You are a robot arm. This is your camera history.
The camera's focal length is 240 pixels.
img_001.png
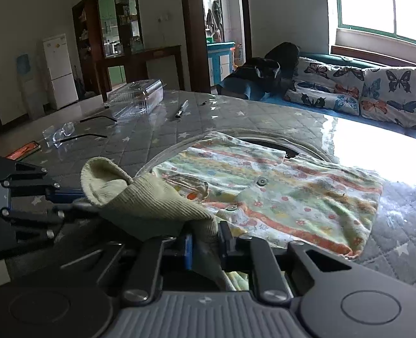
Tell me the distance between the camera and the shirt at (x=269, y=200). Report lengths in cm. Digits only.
30.1
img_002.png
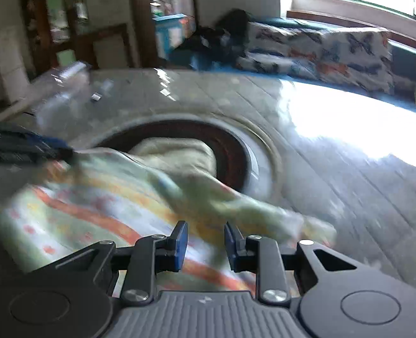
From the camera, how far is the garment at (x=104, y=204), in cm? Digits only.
19.9
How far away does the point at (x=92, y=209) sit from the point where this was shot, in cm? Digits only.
19.6
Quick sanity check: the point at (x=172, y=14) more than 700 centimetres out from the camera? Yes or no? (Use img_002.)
no
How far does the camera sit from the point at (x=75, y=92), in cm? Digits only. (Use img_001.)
446.0
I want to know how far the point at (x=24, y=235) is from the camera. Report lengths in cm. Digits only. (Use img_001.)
17.0
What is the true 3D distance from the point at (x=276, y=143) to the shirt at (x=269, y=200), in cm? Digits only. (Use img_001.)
17.9
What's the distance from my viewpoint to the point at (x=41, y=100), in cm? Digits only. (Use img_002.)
46.9
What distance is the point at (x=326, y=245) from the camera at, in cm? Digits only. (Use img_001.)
22.1
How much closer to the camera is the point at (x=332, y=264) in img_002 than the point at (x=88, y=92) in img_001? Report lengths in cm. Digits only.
489.1
